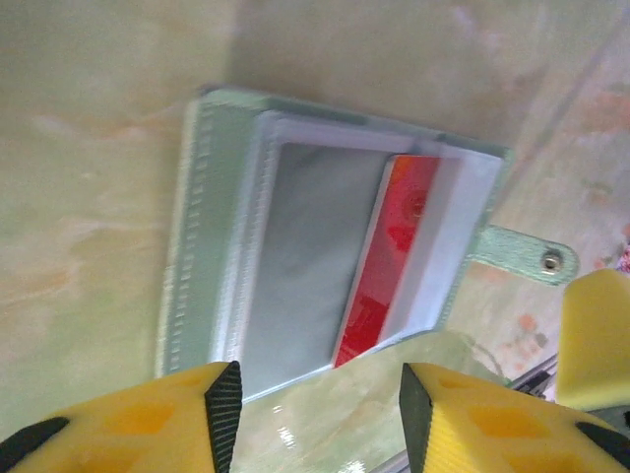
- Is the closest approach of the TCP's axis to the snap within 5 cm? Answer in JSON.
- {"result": false}
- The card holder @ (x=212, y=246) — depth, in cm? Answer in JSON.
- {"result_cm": 10.9}
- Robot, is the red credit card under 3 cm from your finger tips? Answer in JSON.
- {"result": false}
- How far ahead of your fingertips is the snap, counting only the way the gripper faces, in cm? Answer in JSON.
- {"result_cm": 9.8}
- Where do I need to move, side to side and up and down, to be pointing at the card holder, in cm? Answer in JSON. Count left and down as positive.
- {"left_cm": 3.1, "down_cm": -1.7}
